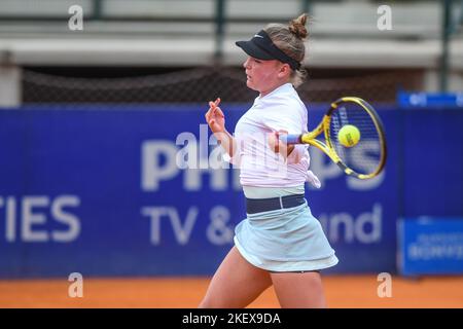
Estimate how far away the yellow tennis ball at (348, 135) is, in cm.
680.5
